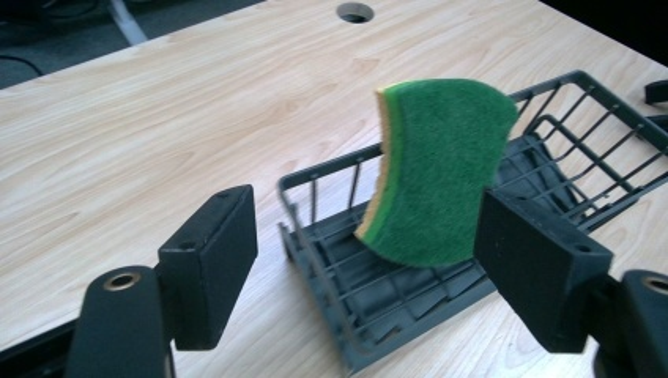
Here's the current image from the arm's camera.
In the image, is the green sponge up or down from the basket at 372,289? -> up
Toward which side of the image, left or right, must the green sponge move to be horizontally centred? -> left
